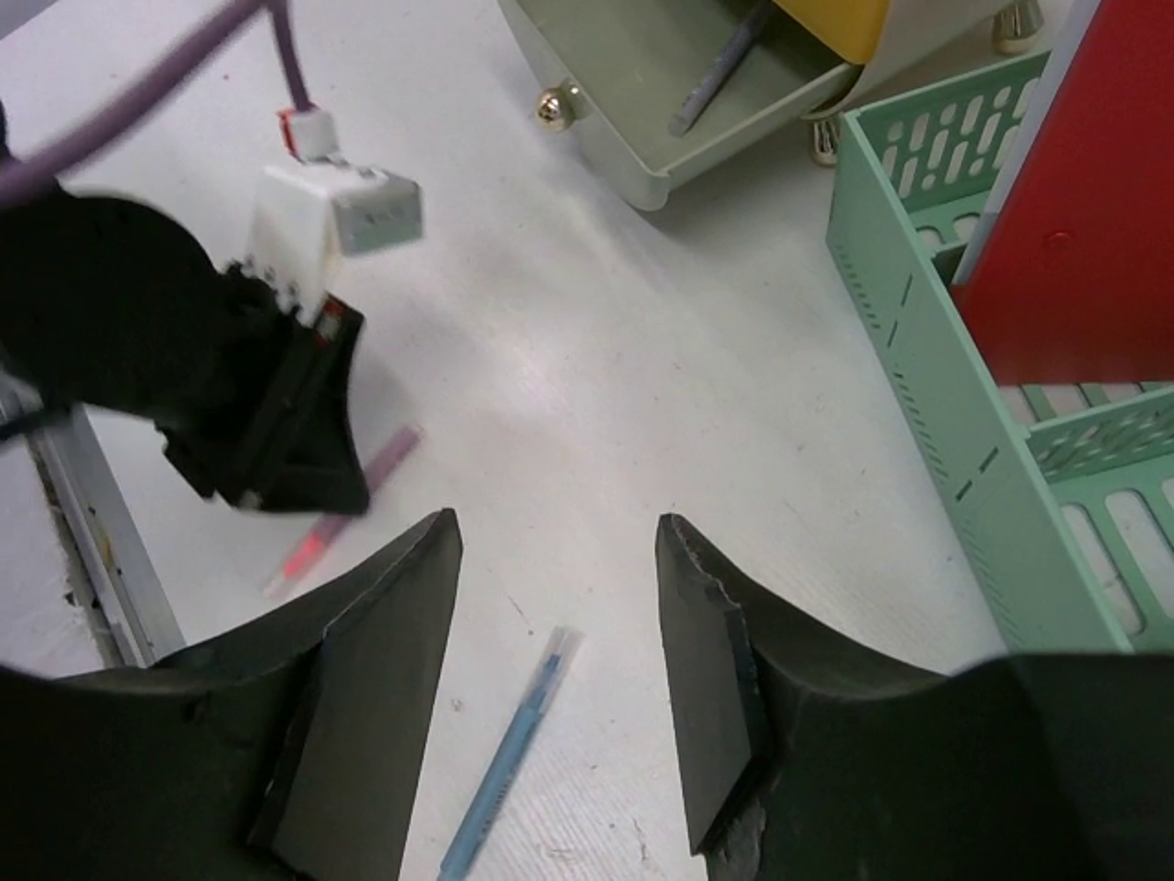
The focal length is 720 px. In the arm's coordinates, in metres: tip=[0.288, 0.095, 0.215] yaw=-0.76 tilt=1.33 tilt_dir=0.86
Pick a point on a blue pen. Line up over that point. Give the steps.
Blue pen: pixel (564, 641)
Where the gripper would land: (657, 668)
Error right in the image ≈ -0.044 m
Error up in the image ≈ 0.013 m
Image right, in the arm's axes = (cos(yaw), sin(yaw)) = (cos(-0.76), sin(-0.76)) = (0.725, -0.689)
Image up, in the arm's axes = (-sin(yaw), cos(yaw)) = (0.689, 0.725)
Move = error right · image right + error up · image up = -0.044 · (0.725, -0.689) + 0.013 · (0.689, 0.725) = (-0.023, 0.040) m
Target = tip + move = (0.288, 0.095) + (-0.023, 0.040) = (0.265, 0.135) m
Distance to move = √((-0.023)² + 0.040²) = 0.046 m
Lined up to begin with (within 0.02 m)? 0.046 ≥ 0.02, so no
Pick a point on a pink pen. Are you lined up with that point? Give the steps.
Pink pen: pixel (312, 549)
Where the gripper would land: (657, 668)
Error right in the image ≈ -0.184 m
Error up in the image ≈ 0.066 m
Image right, in the arm's axes = (cos(yaw), sin(yaw)) = (cos(-0.76), sin(-0.76)) = (0.725, -0.689)
Image up, in the arm's axes = (-sin(yaw), cos(yaw)) = (0.689, 0.725)
Move = error right · image right + error up · image up = -0.184 · (0.725, -0.689) + 0.066 · (0.689, 0.725) = (-0.088, 0.175) m
Target = tip + move = (0.288, 0.095) + (-0.088, 0.175) = (0.200, 0.270) m
Distance to move = √((-0.088)² + 0.175²) = 0.196 m
Lined up (within 0.02 m)? 0.196 ≥ 0.02, so no
